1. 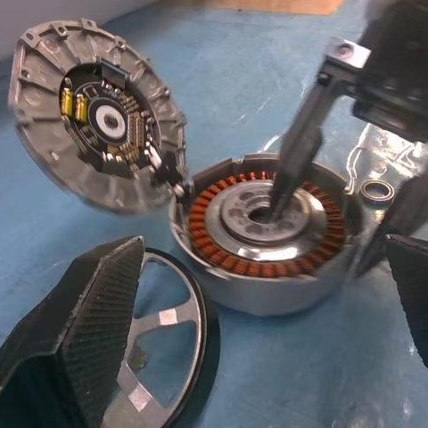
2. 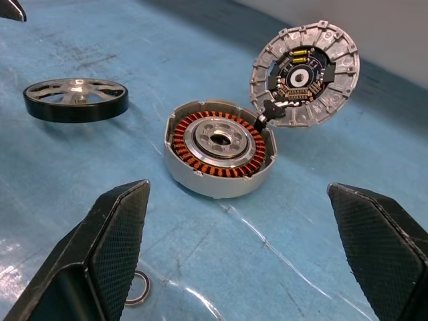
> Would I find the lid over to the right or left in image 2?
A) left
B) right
B) right
